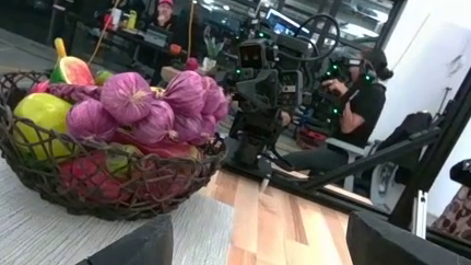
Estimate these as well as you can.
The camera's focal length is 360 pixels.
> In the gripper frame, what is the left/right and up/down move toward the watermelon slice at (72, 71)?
Slide 20.6cm to the left and 1.8cm up.
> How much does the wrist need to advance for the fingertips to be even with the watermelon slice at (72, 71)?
Approx. 36.0cm.
